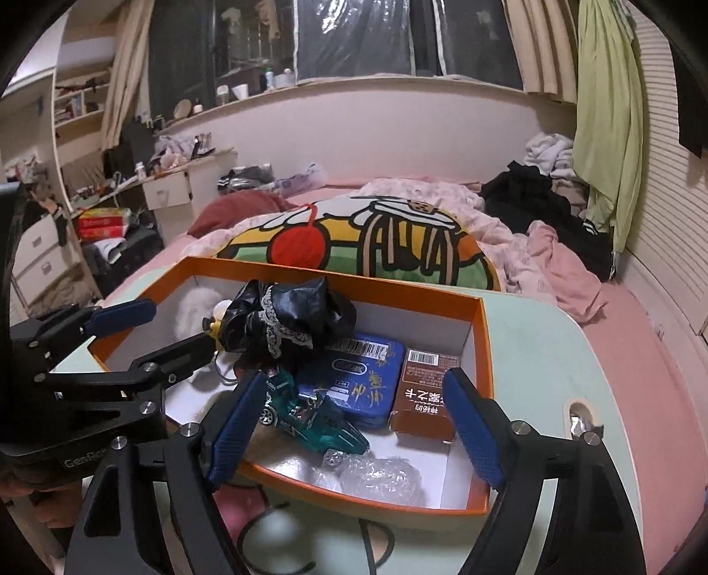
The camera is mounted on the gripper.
Of the two, the point at 536,187 and the point at 466,155, which is closest to the camera?
Answer:
The point at 536,187.
Of the two, the point at 543,152 and the point at 309,96, which is closest to the camera?
Answer:
The point at 543,152.
distance from camera to the point at 314,190? Roughly is fine. Write numbers in words.
Answer:
One hundred twenty-eight centimetres.
Estimate how far from the lens the point at 334,148 is. Roughly is fine. Write numbers in words.
Answer:
One hundred twenty-eight centimetres.
Find the distance between the point at 466,155 and the point at 314,190. Roughly is fine. Write numbers in words.
Answer:
Seventy-seven centimetres.
What distance is the point at 298,193 from the camera at? Roughly is fine. Write numbers in words.
Answer:
One hundred twenty-nine centimetres.
How far is the point at 334,148 from the point at 543,152? Roughly is fine. Write numbers in words.
Answer:
One hundred four centimetres.
